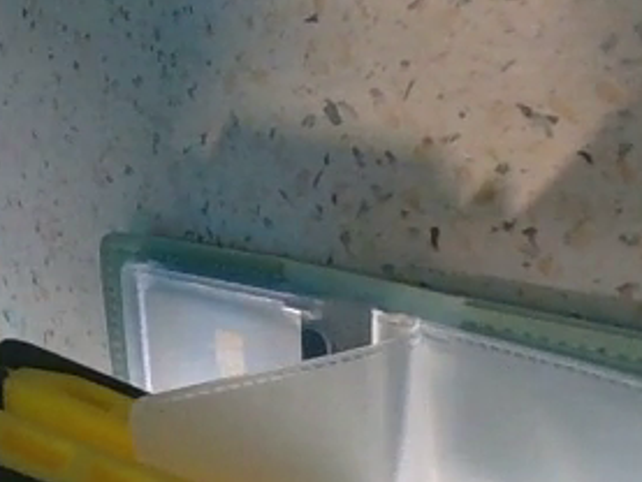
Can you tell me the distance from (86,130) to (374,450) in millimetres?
118

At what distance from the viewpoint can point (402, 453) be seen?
15.1 cm

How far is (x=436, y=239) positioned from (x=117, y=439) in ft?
0.196

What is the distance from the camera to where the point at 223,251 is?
188 millimetres

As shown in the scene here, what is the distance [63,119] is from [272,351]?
0.094 m

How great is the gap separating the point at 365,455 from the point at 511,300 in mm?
33

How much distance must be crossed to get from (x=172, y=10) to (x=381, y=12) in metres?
0.056

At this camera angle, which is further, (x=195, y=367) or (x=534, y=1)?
(x=195, y=367)

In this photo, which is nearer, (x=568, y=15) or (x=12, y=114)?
(x=568, y=15)

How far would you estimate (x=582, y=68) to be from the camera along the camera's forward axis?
5.00 inches

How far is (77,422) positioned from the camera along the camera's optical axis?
133 mm

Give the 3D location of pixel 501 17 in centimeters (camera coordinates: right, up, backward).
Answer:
(2.5, 3.1, -13.5)

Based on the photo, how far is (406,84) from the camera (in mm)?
149

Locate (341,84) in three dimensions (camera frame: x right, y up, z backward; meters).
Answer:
(0.003, 0.026, -0.159)

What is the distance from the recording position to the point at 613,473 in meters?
0.123

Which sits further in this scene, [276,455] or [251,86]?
[251,86]

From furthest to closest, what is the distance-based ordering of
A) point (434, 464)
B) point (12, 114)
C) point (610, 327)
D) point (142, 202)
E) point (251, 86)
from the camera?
point (12, 114), point (142, 202), point (251, 86), point (434, 464), point (610, 327)

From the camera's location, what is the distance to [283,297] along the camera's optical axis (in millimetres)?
165

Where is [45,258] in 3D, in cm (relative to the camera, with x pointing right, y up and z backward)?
(-7.6, -0.5, -24.8)

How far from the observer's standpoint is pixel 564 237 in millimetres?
132

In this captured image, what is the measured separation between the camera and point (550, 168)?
0.132 metres

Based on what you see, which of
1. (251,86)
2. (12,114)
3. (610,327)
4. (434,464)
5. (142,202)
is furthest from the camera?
(12,114)
